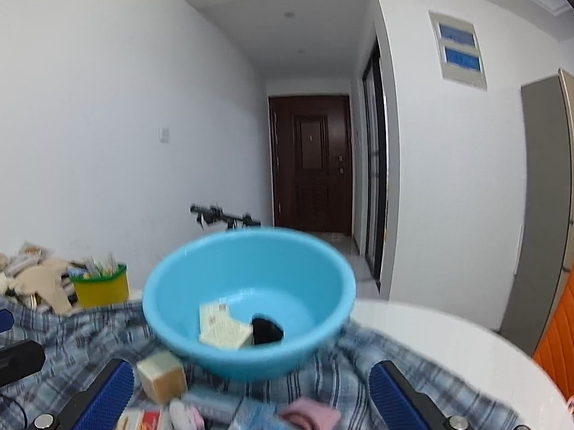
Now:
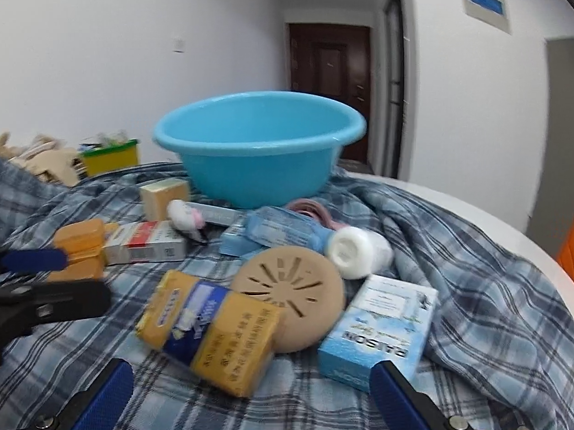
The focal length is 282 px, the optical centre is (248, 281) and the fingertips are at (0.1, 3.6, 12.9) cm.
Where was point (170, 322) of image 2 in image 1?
out of view
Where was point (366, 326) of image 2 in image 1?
out of view
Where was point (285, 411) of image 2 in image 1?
out of view
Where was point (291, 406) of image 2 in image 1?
out of view
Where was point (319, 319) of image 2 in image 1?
out of view
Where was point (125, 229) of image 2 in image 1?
[130, 418]
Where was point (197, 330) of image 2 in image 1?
out of view
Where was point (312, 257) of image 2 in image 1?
out of view
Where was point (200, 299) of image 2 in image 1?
out of view
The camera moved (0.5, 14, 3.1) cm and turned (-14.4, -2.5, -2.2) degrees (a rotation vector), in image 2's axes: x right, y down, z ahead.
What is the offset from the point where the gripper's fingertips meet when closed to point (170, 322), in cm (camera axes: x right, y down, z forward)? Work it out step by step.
Match in image 1: out of view, so can't triangulate
Depth by eye ≈ 16.7 cm
Right of the camera ≈ -4.8 cm
Down from the camera ≈ 2.5 cm
From the fingertips = (right, down, depth) - fingertips = (-4.8, 2.5, 16.7) - (0.1, 3.6, 12.9) = (-4.9, -1.1, 3.8) cm
Between the fingers? no
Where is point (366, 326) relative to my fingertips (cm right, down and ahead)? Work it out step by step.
Match in image 1: out of view, so can't triangulate
Depth by eye ≈ 15.8 cm
Right of the camera ≈ 7.1 cm
Down from the camera ≈ 2.7 cm
From the fingertips = (right, down, depth) - fingertips = (7.1, 2.7, 15.8) - (0.1, 3.6, 12.9) = (7.0, -0.9, 2.9) cm
Between the fingers? no
